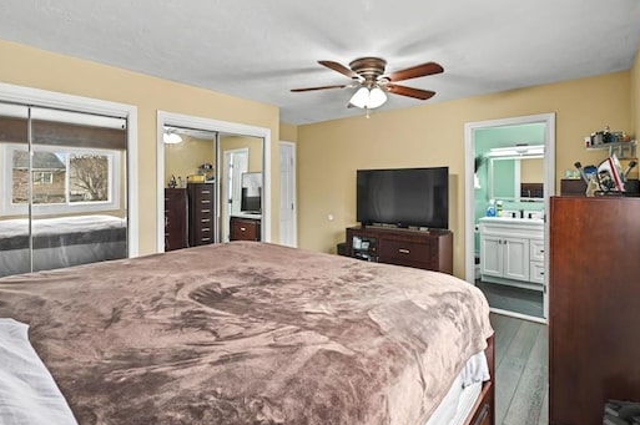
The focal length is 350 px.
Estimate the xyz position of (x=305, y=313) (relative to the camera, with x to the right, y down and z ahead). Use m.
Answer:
(-0.05, 0.37, 1.31)

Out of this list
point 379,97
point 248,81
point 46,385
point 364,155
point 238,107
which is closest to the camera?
point 46,385

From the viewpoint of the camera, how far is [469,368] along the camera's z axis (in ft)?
4.93

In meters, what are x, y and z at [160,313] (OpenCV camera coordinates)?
(-0.59, 0.37, 1.34)

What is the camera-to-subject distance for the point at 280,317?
129cm

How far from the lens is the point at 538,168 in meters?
4.69

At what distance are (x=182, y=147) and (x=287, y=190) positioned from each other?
233 cm

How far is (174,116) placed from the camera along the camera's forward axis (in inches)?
137

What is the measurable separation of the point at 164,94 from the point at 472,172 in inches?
133

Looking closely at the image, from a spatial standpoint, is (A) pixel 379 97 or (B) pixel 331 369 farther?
(A) pixel 379 97

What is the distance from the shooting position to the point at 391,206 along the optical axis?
4522mm

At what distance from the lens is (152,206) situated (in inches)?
133

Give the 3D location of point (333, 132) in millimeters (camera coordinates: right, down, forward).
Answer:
(216, -1238, 5303)

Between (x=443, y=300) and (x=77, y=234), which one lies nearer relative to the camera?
(x=443, y=300)

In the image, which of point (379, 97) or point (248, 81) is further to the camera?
point (248, 81)

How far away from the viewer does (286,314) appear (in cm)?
131

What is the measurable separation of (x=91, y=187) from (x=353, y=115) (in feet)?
10.9

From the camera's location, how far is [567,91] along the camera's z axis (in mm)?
3234

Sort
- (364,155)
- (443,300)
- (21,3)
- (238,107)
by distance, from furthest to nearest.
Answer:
(364,155) → (238,107) → (21,3) → (443,300)

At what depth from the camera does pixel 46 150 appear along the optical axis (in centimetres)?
280

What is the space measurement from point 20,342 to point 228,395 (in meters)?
0.62

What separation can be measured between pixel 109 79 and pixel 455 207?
3.76m

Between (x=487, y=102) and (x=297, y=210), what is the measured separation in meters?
3.33
